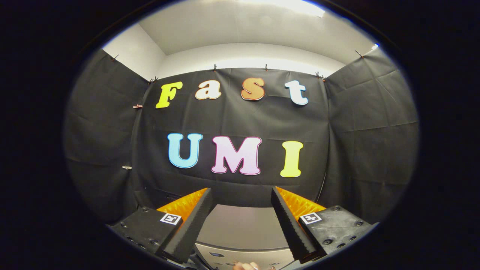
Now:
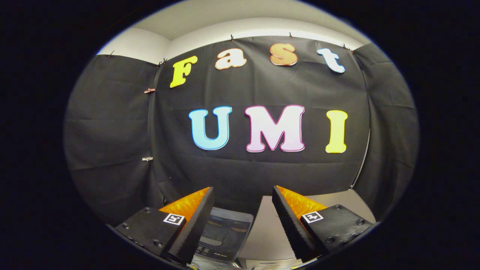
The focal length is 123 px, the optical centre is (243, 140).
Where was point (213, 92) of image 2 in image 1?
[190, 119]
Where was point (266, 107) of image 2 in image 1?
[230, 137]
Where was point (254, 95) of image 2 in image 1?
[222, 126]
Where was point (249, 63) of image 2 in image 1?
[223, 96]
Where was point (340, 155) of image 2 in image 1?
[295, 178]
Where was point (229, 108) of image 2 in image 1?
[200, 136]
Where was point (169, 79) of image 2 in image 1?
[156, 100]
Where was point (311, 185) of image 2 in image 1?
[268, 204]
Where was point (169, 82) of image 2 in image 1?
[155, 102]
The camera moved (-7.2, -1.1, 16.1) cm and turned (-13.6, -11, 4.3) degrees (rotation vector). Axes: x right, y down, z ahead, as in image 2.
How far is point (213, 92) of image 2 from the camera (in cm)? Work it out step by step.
Match in image 1: (190, 119)
Lens distortion: too large to triangulate
Depth by eye ≈ 78.8 cm
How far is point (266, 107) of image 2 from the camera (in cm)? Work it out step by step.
Match in image 1: (230, 137)
Lens distortion: too large to triangulate
Depth by eye ≈ 71.1 cm
